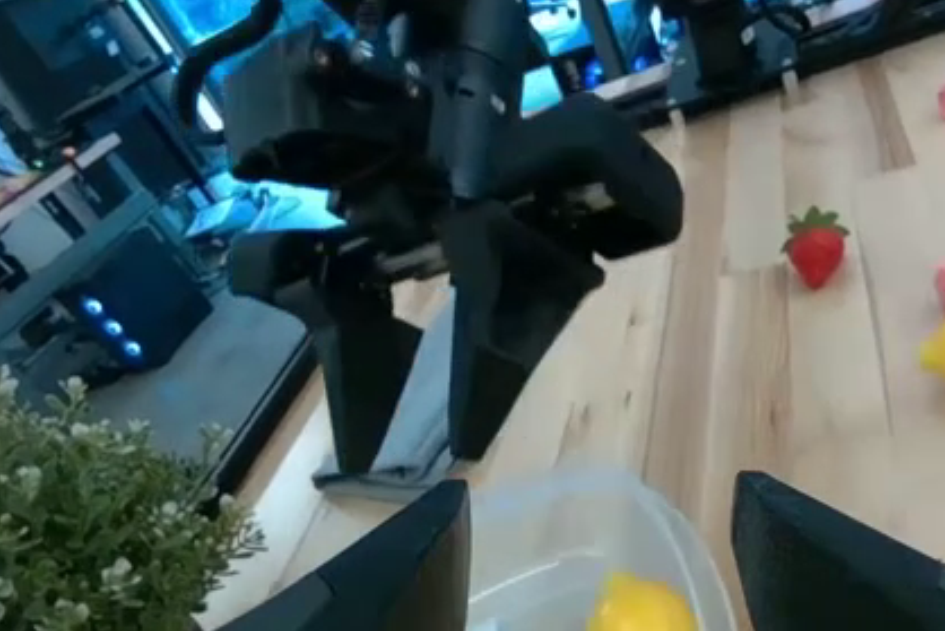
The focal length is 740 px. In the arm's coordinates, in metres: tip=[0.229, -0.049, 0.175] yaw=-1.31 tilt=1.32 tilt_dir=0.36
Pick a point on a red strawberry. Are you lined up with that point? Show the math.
Red strawberry: pixel (817, 234)
Where the gripper would land if lowered vertically: below the picture
Offset right in the picture: about 0.111 m
Offset up in the picture: about 0.326 m
Picture right, in the arm's axes = (cos(yaw), sin(yaw)) = (cos(-1.31), sin(-1.31)) = (0.258, -0.966)
Picture up, in the arm's axes = (-sin(yaw), cos(yaw)) = (0.966, 0.258)
Move = offset right * picture right + offset up * picture up = 0.111 * (0.258, -0.966) + 0.326 * (0.966, 0.258) = (0.344, -0.023) m
Target = tip + move = (0.229, -0.049) + (0.344, -0.023) = (0.573, -0.072) m
Distance to move = sqrt(0.344^2 + (-0.023)^2) = 0.345 m
Lined up (within 0.02 m)? 0.345 >= 0.02, so no
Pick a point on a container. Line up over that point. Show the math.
Container: pixel (575, 528)
Where the gripper would land if lowered vertically: below the picture
Offset right in the picture: about -0.062 m
Offset up in the picture: about 0.185 m
Picture right, in the arm's axes = (cos(yaw), sin(yaw)) = (cos(-1.31), sin(-1.31)) = (0.258, -0.966)
Picture up, in the arm's axes = (-sin(yaw), cos(yaw)) = (0.966, 0.258)
Move = offset right * picture right + offset up * picture up = -0.062 * (0.258, -0.966) + 0.185 * (0.966, 0.258) = (0.163, 0.108) m
Target = tip + move = (0.229, -0.049) + (0.163, 0.108) = (0.392, 0.059) m
Distance to move = sqrt(0.163^2 + 0.108^2) = 0.196 m
Already lined up (within 0.02 m)? 0.196 >= 0.02, so no
